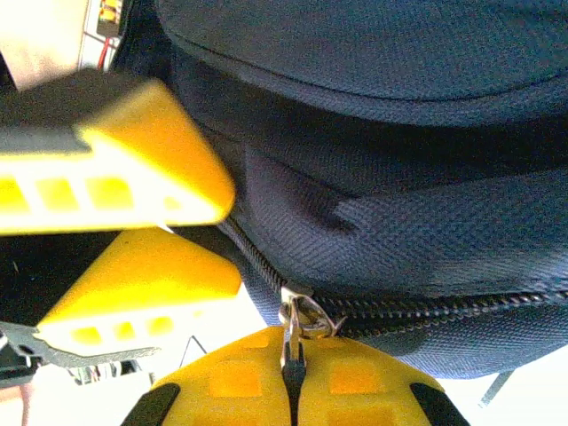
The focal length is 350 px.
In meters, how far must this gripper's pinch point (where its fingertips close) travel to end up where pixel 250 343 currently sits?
0.017

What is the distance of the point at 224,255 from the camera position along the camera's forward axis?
0.433ft

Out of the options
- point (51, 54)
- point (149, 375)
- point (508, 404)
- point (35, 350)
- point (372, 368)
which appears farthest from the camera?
point (51, 54)

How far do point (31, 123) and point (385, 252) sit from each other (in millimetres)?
84

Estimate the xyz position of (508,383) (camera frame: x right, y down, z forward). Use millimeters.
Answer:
(100, 74, 154)

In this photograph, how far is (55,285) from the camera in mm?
122

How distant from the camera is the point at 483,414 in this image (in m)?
0.161

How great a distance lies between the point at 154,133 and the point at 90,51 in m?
0.494

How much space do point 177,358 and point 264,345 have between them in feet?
0.945

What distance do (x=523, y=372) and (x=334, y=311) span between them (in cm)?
11.7

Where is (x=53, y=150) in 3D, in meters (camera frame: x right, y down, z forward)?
(-0.050, -0.015, 0.076)

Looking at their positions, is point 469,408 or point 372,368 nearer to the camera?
point 372,368

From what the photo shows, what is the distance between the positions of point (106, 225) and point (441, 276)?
83 millimetres

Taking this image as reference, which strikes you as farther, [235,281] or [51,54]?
[51,54]

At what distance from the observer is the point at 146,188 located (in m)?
0.085

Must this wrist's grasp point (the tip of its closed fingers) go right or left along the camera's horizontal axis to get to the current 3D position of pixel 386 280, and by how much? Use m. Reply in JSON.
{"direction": "right", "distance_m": 0.023}

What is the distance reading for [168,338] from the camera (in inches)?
4.78

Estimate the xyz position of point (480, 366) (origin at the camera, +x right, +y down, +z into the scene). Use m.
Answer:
(0.059, 0.045, 0.104)

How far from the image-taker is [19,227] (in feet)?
0.279

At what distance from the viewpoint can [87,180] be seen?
0.082 m

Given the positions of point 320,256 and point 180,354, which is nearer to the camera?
point 320,256

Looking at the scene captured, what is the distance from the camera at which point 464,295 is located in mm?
83

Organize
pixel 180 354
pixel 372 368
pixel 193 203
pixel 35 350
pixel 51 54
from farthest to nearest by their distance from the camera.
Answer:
1. pixel 51 54
2. pixel 180 354
3. pixel 35 350
4. pixel 193 203
5. pixel 372 368

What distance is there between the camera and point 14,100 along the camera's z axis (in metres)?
0.085

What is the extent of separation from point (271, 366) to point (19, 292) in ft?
0.334

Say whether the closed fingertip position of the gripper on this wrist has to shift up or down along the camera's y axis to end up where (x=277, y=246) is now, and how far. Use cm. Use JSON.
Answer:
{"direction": "up", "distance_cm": 2.6}

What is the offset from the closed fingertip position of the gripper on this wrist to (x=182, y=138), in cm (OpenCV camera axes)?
(-3.0, -5.6, 0.2)
